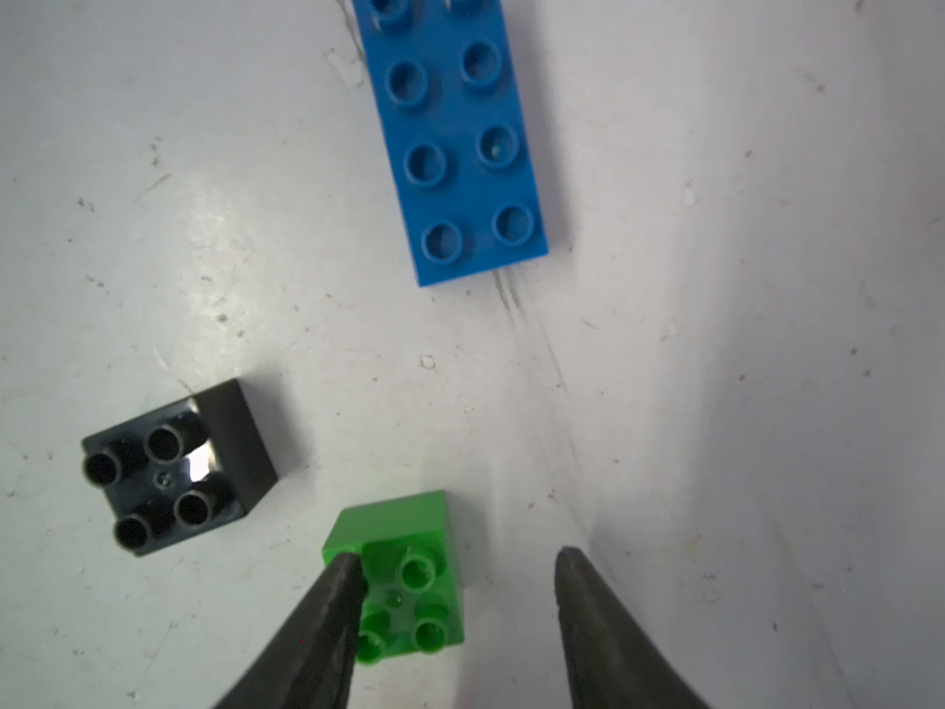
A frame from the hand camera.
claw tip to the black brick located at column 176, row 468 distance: 7 centimetres
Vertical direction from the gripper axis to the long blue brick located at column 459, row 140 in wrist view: Up
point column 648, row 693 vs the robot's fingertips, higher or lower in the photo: Lower
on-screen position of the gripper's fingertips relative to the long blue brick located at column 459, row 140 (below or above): Below
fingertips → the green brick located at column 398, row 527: 2 centimetres
